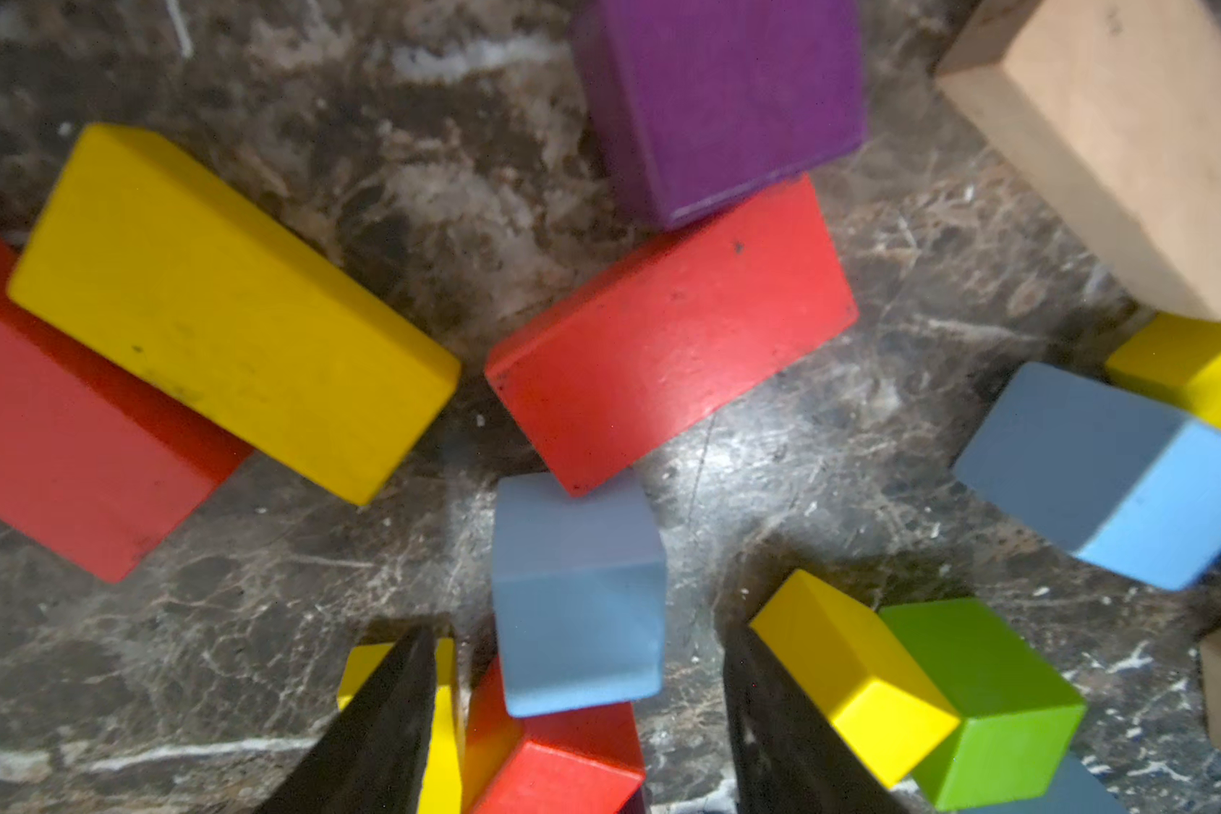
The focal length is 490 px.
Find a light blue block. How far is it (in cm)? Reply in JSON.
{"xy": [576, 550], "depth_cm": 8.4}
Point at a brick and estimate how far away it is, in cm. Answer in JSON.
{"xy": [161, 269], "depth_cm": 7.1}
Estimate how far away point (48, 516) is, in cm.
8.1
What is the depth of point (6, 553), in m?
0.099
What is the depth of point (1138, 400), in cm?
8.9
